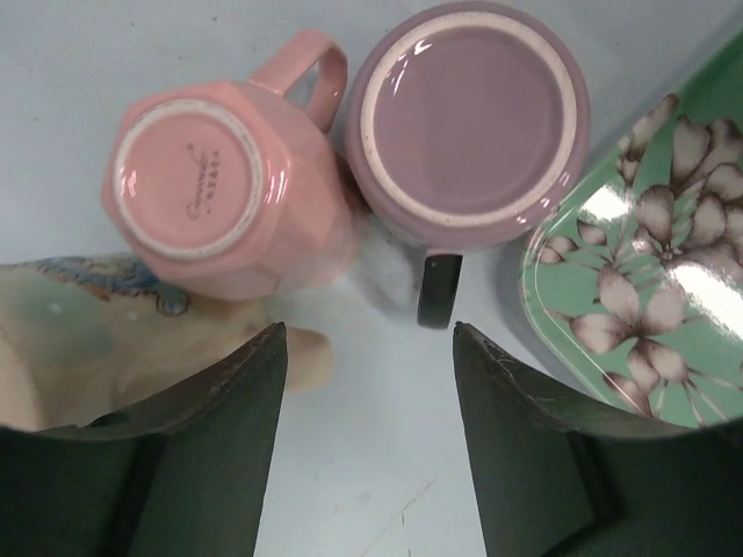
Would a person facing the camera see the mauve mug seen at column 468, row 122 to the left of the pink mug seen at column 225, row 192?
yes
Which vertical edge of the frame is not the closest one to the pink mug seen at column 225, row 192, right or left?
right
Would a gripper entering from the right border of the photo reach the green floral tray seen at column 633, row 272 sooner than one entering from the left border?
yes
